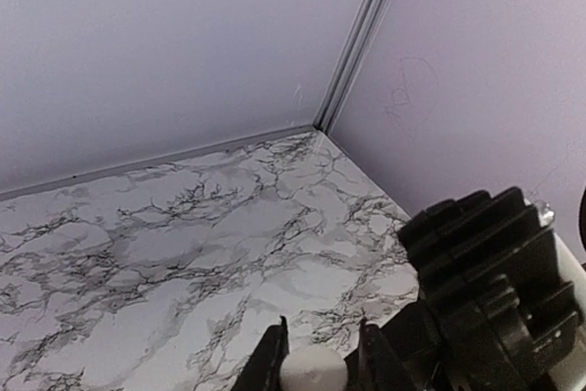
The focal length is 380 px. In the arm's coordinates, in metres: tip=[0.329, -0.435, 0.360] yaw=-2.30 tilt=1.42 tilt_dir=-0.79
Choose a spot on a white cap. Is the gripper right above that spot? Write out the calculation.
White cap: at (314, 375)
Spot straight below the gripper: (324, 341)
Gap right in the image ~ -0.005 m
Gap up in the image ~ -0.012 m
Image right, in the arm's axes = (cos(yaw), sin(yaw)) = (cos(-2.30), sin(-2.30)) = (-0.666, -0.746)
Image up, in the arm's axes = (-sin(yaw), cos(yaw)) = (0.746, -0.666)
Move = gap right * image right + gap up * image up = -0.005 * (-0.666, -0.746) + (-0.012) * (0.746, -0.666) = (-0.006, 0.012) m
New position = tip + move = (0.329, -0.435) + (-0.006, 0.012) = (0.323, -0.423) m
Length of the move = sqrt((-0.006)**2 + 0.012**2) = 0.013 m
Lined up (within 0.02 m)? 0.013 < 0.02, so yes
